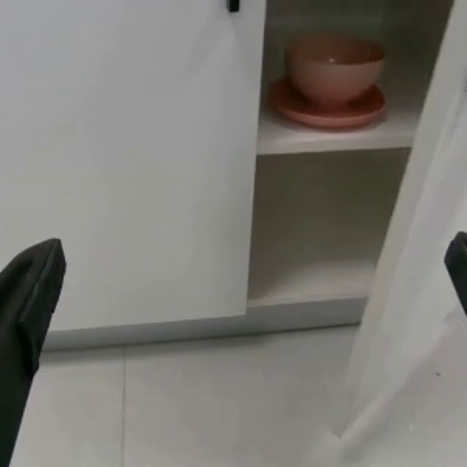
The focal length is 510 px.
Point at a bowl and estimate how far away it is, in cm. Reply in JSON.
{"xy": [340, 83], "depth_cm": 68.8}
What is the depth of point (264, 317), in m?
0.923
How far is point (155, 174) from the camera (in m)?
0.647
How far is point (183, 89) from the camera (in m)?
0.583
